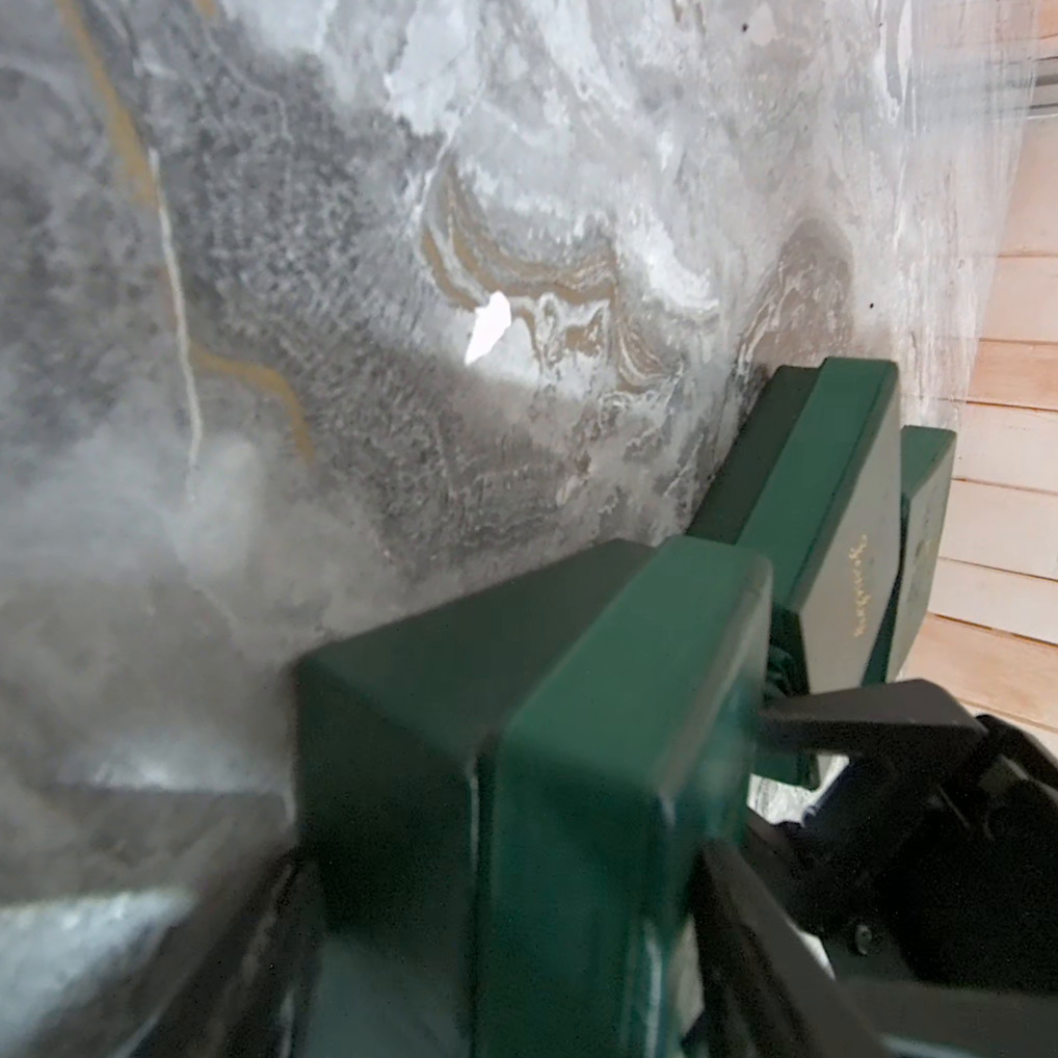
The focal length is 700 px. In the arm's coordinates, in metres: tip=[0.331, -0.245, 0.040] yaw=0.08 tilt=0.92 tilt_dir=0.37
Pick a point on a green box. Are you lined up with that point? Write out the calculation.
Green box: pixel (562, 760)
Going straight down, the gripper lands at: (506, 876)
Offset right in the image ≈ -0.008 m (measured in the arm's xy plane; from this camera angle, the point appears right of the landing spot)
Offset up in the image ≈ 0.027 m
Image right, in the arm's axes = (cos(yaw), sin(yaw)) = (cos(0.08), sin(0.08)) = (0.997, 0.080)
Image up, in the arm's axes = (-sin(yaw), cos(yaw)) = (-0.080, 0.997)
Move = offset right × image right + offset up × image up = -0.008 × (0.997, 0.080) + 0.027 × (-0.080, 0.997) = (-0.010, 0.026) m
Target = tip + move = (0.331, -0.245) + (-0.010, 0.026) = (0.321, -0.219) m
Length of the move = √((-0.010)² + 0.026²) = 0.028 m
Lined up (within 0.02 m)? 0.028 ≥ 0.02, so no
